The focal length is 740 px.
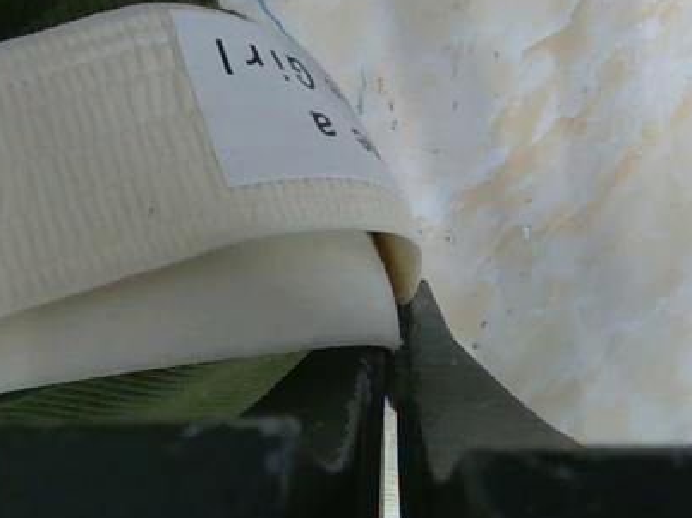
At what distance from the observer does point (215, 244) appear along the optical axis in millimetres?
104

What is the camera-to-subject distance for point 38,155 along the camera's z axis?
110mm

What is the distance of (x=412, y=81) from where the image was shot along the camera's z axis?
0.187 meters

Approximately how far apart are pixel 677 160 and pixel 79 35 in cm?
21.2

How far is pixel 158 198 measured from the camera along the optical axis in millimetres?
105

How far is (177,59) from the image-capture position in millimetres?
108

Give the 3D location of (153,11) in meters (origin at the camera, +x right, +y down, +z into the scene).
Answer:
(-0.029, -0.037, 0.110)

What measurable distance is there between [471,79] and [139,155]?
0.114 metres

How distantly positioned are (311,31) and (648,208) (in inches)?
5.81

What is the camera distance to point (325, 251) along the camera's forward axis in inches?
4.40

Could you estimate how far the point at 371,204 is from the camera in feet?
0.381

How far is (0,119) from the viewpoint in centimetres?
11.1

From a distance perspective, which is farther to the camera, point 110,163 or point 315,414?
point 110,163

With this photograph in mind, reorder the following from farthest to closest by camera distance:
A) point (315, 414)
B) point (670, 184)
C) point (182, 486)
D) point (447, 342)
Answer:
point (670, 184), point (447, 342), point (315, 414), point (182, 486)

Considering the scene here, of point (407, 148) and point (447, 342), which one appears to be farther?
point (407, 148)

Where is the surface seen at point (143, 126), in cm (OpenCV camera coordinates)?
(-2.9, -1.9, 10.7)

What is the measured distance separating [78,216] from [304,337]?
37 mm

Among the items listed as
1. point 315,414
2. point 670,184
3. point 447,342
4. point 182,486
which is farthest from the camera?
point 670,184

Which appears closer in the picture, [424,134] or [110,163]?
[110,163]

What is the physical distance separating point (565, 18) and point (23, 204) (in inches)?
6.13

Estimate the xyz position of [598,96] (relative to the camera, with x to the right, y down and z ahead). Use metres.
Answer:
(0.078, -0.050, 0.222)

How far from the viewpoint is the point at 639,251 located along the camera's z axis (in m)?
0.262
